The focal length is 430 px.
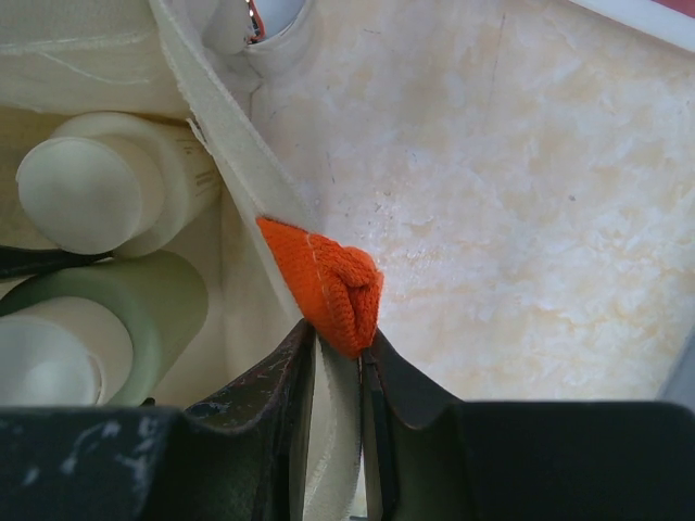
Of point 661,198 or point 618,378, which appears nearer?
point 661,198

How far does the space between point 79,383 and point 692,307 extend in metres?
0.487

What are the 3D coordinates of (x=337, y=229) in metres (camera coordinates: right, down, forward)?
(-0.008, -0.028, 0.341)

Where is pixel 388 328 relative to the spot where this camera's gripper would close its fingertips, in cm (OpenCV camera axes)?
(3.9, 3.6, 22.2)

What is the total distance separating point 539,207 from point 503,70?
113 millimetres

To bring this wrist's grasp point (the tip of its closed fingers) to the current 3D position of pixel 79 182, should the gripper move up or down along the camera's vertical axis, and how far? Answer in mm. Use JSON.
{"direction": "up", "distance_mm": 52}

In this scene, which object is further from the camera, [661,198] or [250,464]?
[661,198]

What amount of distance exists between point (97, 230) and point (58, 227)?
0.048 feet

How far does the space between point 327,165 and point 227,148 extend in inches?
8.06

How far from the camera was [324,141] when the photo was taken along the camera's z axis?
12.60 inches

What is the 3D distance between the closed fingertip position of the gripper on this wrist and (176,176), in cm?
10.9

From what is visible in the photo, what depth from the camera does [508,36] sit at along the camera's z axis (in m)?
0.310

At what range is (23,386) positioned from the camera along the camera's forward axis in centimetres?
13.7

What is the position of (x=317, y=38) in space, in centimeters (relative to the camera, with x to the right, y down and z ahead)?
(-2.1, -15.9, 29.8)

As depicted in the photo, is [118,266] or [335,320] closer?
[335,320]

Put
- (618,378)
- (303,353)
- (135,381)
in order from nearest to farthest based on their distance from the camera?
(303,353), (135,381), (618,378)

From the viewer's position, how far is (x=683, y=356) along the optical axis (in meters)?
0.412

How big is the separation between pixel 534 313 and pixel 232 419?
1.201 feet

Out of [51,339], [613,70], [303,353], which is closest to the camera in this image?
[303,353]

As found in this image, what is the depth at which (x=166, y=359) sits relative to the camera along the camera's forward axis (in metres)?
0.186

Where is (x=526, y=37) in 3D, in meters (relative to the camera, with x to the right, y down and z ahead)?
(0.132, -0.168, 0.311)

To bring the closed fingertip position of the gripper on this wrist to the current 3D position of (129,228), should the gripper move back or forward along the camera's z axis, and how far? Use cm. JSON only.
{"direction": "forward", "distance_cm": 2.4}

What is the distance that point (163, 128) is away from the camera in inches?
7.88

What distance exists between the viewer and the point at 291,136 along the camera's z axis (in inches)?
12.46

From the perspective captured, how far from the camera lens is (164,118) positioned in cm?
21.1

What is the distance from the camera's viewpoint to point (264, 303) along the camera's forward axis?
1.145 ft

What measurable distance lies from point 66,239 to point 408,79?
24.8 centimetres
